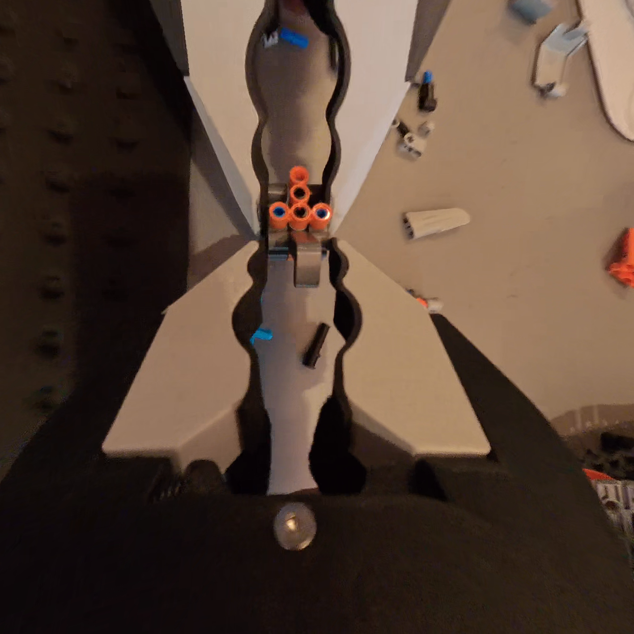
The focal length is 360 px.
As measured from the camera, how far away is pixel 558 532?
0.059m

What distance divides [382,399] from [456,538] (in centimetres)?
2.6

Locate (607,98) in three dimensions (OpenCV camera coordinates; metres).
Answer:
(0.203, -0.156, 0.248)

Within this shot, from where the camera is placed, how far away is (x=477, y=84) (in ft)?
0.723

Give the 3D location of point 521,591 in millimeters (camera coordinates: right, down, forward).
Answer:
(24, 32, 49)

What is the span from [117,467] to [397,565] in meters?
0.045

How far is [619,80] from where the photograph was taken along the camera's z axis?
0.251 metres

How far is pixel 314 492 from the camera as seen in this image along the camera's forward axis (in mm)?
192

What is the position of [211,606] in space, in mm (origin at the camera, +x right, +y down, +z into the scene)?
(-13, 33, 46)

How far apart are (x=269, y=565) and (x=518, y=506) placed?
39 mm

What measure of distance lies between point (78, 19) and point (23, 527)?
0.617 ft

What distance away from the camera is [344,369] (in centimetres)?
8.0

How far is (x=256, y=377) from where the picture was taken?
7.9cm

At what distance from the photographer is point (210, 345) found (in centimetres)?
8.3

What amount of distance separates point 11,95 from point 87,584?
17.6 cm

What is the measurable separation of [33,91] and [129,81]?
3.7 cm

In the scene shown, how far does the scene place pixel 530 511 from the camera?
2.39 inches

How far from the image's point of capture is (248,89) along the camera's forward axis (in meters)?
0.108
